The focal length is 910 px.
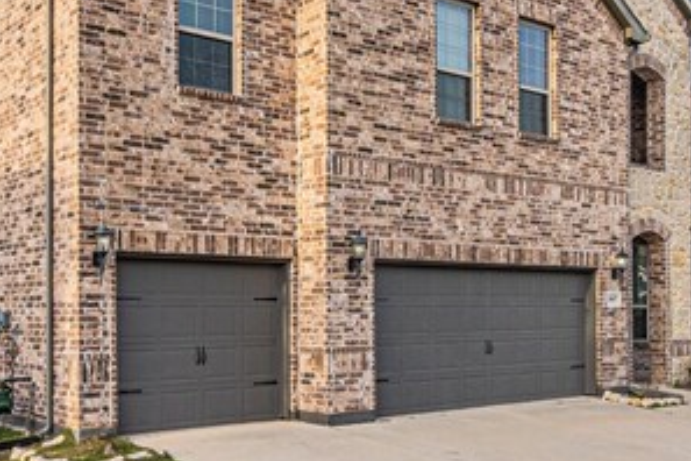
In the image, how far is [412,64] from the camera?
39.9 feet

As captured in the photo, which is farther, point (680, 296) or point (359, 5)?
point (680, 296)

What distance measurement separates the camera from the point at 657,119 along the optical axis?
17.5 meters

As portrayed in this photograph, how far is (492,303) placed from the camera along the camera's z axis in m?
13.4

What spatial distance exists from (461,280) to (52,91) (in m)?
6.13

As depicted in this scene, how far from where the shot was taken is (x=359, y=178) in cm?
1152

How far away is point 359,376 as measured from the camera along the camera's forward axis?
37.5 ft

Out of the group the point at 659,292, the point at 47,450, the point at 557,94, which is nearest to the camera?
the point at 47,450

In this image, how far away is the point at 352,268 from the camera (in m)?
11.4

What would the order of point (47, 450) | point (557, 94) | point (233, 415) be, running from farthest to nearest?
point (557, 94), point (233, 415), point (47, 450)

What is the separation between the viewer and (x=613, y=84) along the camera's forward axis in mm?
15203

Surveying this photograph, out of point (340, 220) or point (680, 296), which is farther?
point (680, 296)

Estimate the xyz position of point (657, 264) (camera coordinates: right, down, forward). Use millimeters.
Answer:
(5863, 616, 17256)

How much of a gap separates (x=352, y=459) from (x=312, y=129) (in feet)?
13.7

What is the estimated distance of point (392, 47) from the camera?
470 inches

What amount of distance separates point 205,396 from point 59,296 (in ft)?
6.84

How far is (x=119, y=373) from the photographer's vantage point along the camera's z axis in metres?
10.1

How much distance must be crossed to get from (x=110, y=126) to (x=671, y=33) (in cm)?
1226

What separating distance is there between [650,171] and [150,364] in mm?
10795

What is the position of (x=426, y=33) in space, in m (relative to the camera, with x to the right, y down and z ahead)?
(1.11, -2.70, 12.32)

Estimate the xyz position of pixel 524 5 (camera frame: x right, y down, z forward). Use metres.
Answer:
(2.72, -3.42, 13.67)

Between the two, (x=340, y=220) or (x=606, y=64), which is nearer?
(x=340, y=220)

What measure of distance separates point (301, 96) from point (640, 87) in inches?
353
